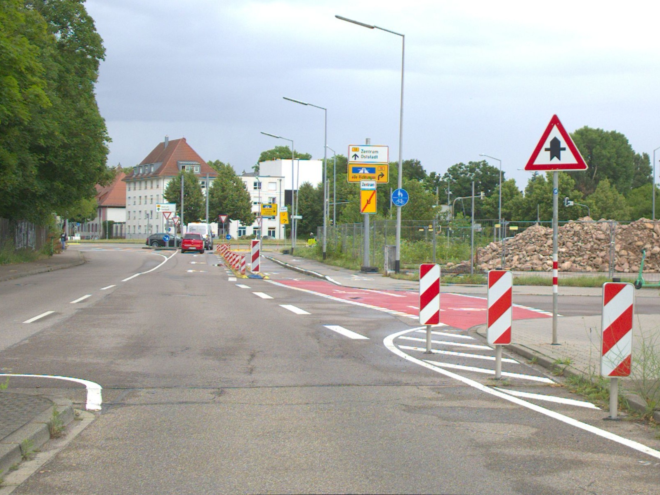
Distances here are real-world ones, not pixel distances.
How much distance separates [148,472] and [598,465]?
2914 millimetres

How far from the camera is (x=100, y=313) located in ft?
81.4

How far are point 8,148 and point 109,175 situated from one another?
73.7 ft

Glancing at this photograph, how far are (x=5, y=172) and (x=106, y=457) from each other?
33958 mm

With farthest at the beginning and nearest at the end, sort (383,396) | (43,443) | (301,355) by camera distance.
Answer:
1. (301,355)
2. (383,396)
3. (43,443)

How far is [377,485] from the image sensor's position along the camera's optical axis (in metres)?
8.46

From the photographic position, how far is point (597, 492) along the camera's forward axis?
8.20 m

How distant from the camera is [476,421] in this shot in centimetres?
1135

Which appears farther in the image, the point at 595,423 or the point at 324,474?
the point at 595,423

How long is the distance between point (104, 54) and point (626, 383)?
178ft

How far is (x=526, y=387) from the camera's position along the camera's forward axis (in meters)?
14.0

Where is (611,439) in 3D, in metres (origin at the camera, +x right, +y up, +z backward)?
(2.09, -1.42, -10.49)

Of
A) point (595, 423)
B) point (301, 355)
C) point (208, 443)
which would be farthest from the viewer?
point (301, 355)

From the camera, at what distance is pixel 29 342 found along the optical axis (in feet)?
60.6

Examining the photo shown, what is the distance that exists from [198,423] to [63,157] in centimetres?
5084

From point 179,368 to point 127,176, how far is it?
60058mm

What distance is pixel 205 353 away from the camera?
1722 cm

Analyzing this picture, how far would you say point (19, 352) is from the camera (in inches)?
676

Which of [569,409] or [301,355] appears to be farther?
[301,355]

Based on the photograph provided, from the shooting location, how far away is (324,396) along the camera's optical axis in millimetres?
13088

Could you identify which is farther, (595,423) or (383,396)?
(383,396)

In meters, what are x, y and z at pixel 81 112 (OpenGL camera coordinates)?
(-10.82, 5.84, -61.54)

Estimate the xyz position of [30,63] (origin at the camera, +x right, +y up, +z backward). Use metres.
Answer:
(-7.07, 4.32, -33.47)
